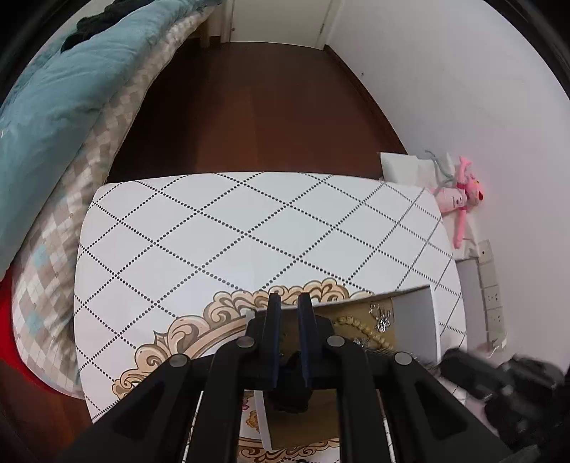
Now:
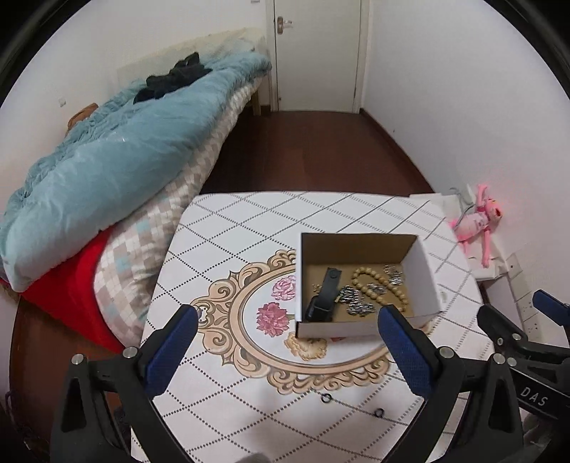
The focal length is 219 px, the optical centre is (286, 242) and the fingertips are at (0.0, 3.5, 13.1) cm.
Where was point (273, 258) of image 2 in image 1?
[211, 306]
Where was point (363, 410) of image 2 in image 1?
out of view
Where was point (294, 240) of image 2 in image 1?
[240, 273]
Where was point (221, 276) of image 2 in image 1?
[145, 339]
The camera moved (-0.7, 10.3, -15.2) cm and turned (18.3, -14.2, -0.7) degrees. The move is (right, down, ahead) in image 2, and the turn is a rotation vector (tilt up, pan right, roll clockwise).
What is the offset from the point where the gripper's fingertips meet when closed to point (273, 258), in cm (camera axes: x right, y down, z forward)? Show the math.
Match in image 1: (211, 306)
Lens distortion: small
Corrected for the turn = (211, 306) rotated by (-18.3, 14.2, 0.7) degrees = (260, 386)
Disparity in y = 386 - 258 = 128 px
Pixels from centre = 386 - 242 = 144 px
Depth = (focal length × move down - pixels from centre × move ahead) / disparity = (219 × 10.3 - 144 × (-15.2)) / 128 = (2255.7 - (-2188.8)) / 128 = 4444.5 / 128 = 34.7 cm
Right of the camera = (x - centre x) × depth / focal length = (273 - 286) × 34.7 / 219 = -2.1 cm
Down from the camera = (y - centre y) × depth / focal length = (258 - 242) × 34.7 / 219 = 2.5 cm
From the fingertips = (right, down, depth) - fingertips = (-2.1, 2.5, 34.7) - (0.0, 3.5, 13.1) = (-2.1, -1.0, 21.6) cm
Would closing now pinch that exact spot? no
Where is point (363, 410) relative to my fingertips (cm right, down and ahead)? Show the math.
Match in image 1: out of view, so can't triangulate
Estimated depth ≈ 19.6 cm
Right of the camera ≈ 9.4 cm
Down from the camera ≈ 20.5 cm
From the fingertips = (right, down, depth) - fingertips = (9.4, 20.5, 19.6) - (0.0, 3.5, 13.1) = (9.4, 17.0, 6.5) cm
Would closing now pinch that exact spot? no
